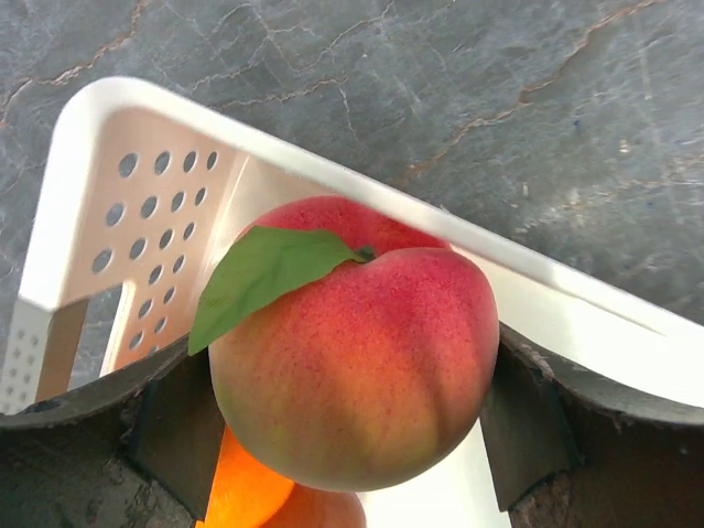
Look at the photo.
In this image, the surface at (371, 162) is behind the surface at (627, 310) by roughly 8 cm.
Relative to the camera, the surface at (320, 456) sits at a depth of 9 cm.
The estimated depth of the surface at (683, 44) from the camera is 15 cm.
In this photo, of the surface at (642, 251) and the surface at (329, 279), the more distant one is the surface at (642, 251).
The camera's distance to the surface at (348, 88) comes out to 17 cm.
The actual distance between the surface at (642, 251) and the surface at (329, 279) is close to 15 cm.
